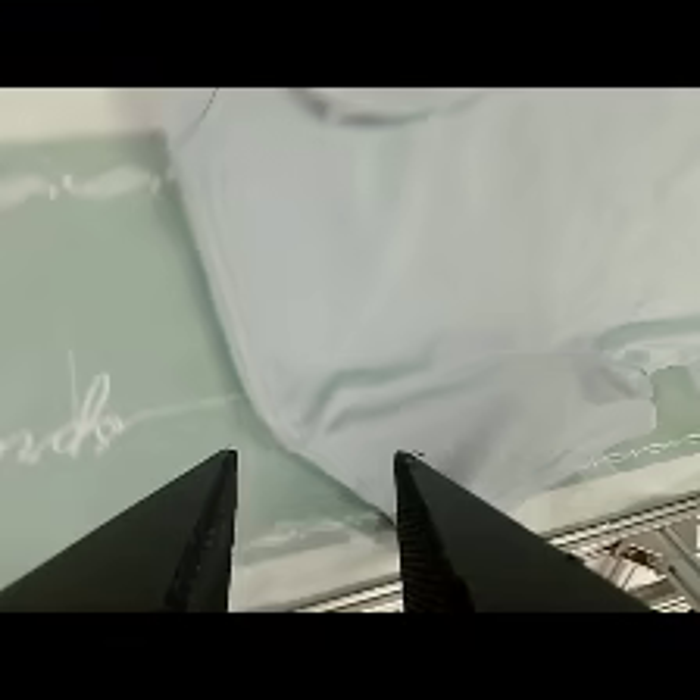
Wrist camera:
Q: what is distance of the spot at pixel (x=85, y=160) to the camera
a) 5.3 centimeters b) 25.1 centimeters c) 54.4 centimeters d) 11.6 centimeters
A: b
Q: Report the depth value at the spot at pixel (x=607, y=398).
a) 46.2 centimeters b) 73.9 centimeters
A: a
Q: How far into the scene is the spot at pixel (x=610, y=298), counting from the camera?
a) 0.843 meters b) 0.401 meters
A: b
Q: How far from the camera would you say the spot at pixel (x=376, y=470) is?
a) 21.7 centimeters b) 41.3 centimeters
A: b
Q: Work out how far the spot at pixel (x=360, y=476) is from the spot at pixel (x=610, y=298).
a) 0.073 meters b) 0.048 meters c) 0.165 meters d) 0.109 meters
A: c
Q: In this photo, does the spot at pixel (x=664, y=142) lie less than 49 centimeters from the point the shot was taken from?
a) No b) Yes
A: b
